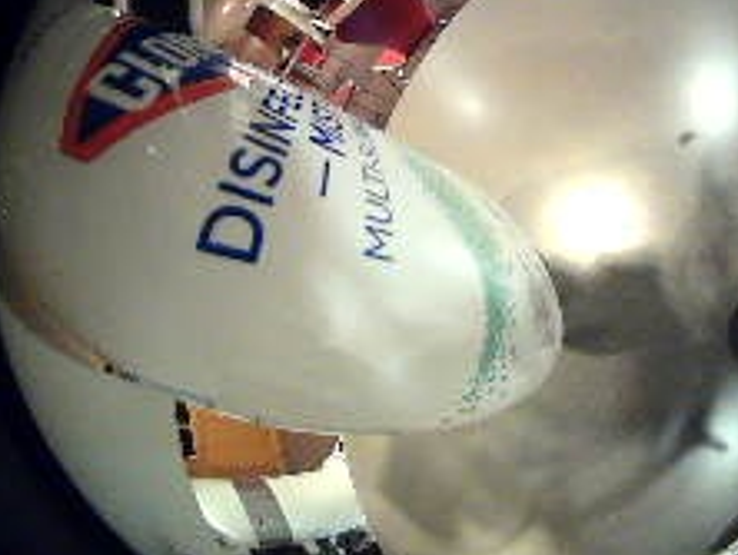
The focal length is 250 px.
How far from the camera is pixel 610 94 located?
0.069 m

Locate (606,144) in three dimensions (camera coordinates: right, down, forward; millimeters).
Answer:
(119, -63, 76)

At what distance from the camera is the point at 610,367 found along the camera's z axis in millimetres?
77

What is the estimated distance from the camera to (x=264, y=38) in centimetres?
346.6

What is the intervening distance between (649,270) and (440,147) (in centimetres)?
16.7

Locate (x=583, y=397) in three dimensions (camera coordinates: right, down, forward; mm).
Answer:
(91, 63, 86)

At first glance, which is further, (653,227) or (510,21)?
(510,21)

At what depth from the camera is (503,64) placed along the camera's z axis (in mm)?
129

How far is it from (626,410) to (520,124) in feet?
0.568

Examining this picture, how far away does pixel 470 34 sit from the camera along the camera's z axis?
0.159 metres

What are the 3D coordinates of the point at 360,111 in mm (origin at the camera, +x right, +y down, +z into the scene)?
(-151, -1476, 1989)

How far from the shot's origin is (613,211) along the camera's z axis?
0.253 feet

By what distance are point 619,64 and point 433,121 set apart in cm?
15.5

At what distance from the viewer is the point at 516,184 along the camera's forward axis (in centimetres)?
12.1

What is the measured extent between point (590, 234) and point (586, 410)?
0.086m

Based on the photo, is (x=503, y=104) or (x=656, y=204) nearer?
(x=656, y=204)

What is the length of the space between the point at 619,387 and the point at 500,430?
0.217 feet

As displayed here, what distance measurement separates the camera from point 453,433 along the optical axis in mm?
141

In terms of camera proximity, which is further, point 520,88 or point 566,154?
point 520,88

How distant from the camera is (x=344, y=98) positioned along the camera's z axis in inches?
57.48

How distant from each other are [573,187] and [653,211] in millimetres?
43
